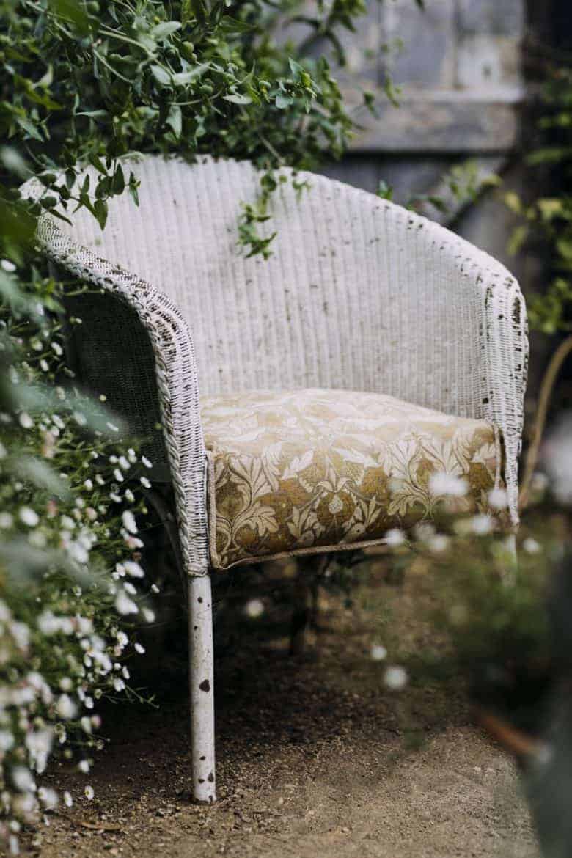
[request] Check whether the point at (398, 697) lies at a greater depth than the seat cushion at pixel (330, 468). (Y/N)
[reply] Y
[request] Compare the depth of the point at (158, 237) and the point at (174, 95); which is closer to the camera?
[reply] the point at (174, 95)
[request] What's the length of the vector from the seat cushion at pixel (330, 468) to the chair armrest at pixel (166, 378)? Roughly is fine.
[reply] about 0.3 meters
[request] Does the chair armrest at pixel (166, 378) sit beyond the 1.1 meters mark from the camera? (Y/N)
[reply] Y
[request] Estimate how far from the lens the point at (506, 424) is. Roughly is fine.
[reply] about 2.2 meters
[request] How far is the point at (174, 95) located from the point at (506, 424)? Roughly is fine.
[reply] about 0.8 meters
